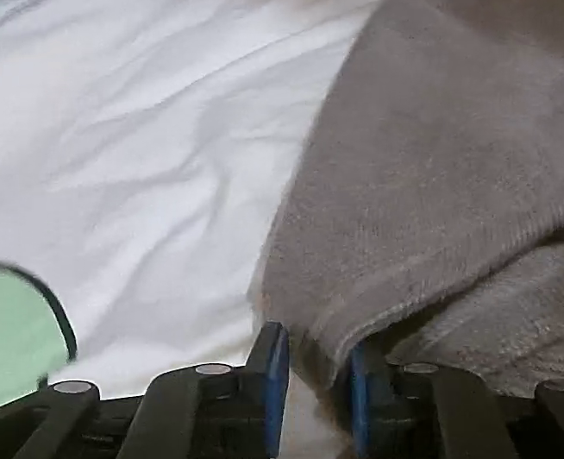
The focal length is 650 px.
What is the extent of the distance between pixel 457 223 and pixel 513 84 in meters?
0.078

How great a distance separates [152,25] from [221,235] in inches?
7.86

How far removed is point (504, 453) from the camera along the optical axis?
7.6 cm

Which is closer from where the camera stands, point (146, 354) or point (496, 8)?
point (146, 354)

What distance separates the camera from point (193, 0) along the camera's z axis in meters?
0.394

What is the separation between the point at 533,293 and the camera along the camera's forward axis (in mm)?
174

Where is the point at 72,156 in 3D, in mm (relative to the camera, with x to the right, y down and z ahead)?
(-104, -35, 310)

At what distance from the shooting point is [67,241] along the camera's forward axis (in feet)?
0.863

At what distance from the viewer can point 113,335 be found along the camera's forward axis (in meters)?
0.217

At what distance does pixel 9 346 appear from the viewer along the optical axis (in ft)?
0.744

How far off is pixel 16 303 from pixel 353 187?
139 millimetres

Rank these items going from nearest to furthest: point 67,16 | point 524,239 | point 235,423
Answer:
point 235,423, point 524,239, point 67,16

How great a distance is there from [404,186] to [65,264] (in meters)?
0.139

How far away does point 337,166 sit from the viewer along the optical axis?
222 millimetres

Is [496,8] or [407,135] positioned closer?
[407,135]

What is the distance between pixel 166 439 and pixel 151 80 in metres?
0.287

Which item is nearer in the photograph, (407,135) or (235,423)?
(235,423)

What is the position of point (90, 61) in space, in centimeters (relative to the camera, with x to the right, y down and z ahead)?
(-11.5, -9.9, 37.0)

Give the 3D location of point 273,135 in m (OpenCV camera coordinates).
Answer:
(-0.004, -0.040, 0.280)

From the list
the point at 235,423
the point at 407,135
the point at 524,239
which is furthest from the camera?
the point at 407,135

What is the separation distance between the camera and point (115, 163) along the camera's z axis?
296mm

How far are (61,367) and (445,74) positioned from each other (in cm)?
17.9

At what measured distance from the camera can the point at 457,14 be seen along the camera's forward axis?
0.897 ft
